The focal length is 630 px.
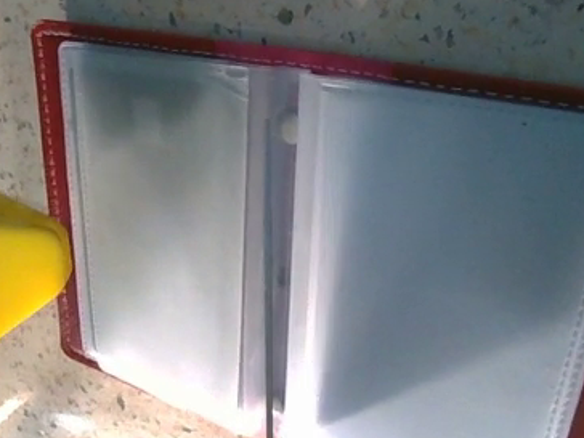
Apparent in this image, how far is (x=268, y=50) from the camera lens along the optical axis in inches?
5.37

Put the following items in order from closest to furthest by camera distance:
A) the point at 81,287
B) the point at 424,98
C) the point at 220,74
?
the point at 424,98
the point at 220,74
the point at 81,287

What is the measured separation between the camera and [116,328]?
0.18 m

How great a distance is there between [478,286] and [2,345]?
193 millimetres

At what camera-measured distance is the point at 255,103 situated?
0.13 meters

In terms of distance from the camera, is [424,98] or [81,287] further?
[81,287]

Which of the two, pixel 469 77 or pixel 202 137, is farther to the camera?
pixel 202 137

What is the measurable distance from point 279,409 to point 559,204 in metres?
0.08

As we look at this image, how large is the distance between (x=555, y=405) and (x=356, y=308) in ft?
0.14

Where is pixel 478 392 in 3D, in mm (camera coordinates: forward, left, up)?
(124, -37, -34)

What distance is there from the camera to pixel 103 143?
0.16m

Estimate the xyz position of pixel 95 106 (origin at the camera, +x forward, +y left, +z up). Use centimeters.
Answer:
(15.7, 4.9, 2.8)

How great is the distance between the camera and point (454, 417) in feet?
0.42

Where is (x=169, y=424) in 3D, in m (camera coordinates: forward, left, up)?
(0.194, 0.039, -0.065)

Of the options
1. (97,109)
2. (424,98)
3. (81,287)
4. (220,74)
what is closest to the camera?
(424,98)

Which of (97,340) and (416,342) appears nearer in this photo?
(416,342)

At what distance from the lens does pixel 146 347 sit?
0.17 meters

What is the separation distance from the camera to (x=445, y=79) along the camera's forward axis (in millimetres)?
119

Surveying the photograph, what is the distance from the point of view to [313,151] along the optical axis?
129 mm

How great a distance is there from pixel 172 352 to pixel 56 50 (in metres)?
0.09

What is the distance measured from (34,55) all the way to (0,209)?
5.0cm

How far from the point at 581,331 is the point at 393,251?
36 mm

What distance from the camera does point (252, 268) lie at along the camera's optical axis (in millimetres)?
146
